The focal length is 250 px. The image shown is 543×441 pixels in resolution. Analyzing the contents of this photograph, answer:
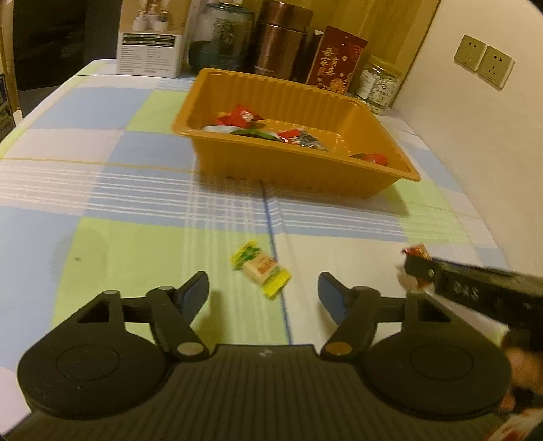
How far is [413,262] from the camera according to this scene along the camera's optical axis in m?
0.197

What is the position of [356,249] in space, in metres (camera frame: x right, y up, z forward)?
(0.093, -0.036, 0.244)

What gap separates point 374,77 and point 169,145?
0.510 m

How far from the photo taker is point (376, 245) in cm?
25.5

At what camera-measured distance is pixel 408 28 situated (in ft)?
1.536

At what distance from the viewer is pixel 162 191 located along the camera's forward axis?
9.09 inches

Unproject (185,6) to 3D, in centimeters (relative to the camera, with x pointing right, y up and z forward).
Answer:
(-14.1, 36.8, 31.8)

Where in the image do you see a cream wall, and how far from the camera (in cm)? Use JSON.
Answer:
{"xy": [475, 136], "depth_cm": 39.7}

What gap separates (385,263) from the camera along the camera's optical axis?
0.241m

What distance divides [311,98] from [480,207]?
1.374 ft

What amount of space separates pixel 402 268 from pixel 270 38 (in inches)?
18.54

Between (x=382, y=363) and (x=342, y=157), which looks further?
(x=342, y=157)

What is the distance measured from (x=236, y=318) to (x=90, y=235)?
138 millimetres

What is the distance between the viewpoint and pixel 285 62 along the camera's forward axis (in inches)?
18.24

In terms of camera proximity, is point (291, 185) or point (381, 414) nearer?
point (381, 414)

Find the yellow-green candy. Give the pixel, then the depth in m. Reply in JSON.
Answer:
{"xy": [260, 273], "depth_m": 0.190}

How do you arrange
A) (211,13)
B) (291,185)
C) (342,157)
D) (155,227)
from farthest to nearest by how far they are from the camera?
1. (211,13)
2. (291,185)
3. (342,157)
4. (155,227)

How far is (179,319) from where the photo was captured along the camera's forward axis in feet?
0.245

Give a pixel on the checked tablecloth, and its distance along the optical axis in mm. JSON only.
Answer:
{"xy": [102, 204], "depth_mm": 200}

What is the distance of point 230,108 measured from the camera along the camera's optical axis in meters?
0.367
